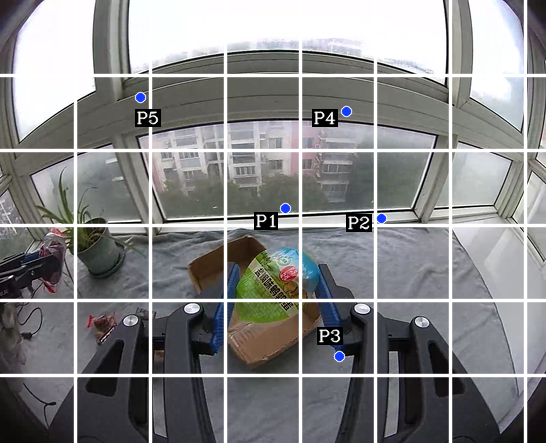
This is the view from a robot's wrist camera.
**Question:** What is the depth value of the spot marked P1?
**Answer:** 0.597 m

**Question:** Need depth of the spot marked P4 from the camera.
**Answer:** 0.365 m

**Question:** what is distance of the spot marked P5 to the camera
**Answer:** 0.307 m

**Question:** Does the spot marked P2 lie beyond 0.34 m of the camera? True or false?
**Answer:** true

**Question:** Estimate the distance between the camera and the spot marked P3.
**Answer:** 0.320 m

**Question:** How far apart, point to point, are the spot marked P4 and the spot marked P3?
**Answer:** 0.477 m

